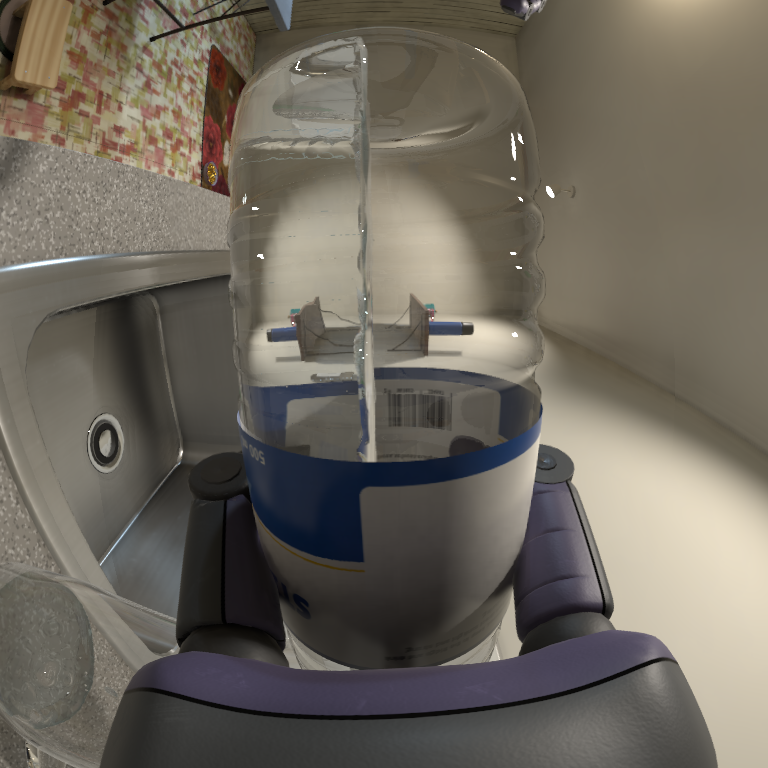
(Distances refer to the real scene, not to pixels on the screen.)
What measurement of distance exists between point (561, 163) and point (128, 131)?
8.921ft

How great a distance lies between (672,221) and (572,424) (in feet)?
3.70

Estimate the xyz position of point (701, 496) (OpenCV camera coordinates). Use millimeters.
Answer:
(821, 291, 678)

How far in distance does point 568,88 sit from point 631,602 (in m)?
2.93

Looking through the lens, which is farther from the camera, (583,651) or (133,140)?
(133,140)

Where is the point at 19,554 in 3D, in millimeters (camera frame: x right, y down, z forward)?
(-240, 112, 140)

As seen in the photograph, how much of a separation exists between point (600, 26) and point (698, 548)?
267.3cm

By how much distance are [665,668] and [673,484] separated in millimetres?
1053

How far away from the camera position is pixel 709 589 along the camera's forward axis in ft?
1.39

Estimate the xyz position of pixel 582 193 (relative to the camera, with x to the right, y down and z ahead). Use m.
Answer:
(1.306, -1.253, 1.972)

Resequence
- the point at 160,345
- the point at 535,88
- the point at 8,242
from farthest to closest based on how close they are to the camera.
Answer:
the point at 535,88, the point at 160,345, the point at 8,242

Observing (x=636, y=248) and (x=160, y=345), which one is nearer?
(x=160, y=345)

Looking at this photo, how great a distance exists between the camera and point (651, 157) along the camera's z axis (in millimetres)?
1246

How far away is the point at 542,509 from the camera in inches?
2.88

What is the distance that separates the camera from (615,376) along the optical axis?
1.60 meters

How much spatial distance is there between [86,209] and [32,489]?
0.22 m

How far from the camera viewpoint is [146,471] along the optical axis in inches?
21.44

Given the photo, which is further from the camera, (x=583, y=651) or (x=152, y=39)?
(x=152, y=39)

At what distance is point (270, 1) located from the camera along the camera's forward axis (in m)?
0.87

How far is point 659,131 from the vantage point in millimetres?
1127

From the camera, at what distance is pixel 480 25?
7.235 ft

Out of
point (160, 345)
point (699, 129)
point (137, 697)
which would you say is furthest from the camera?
point (699, 129)

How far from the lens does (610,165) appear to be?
160.2cm
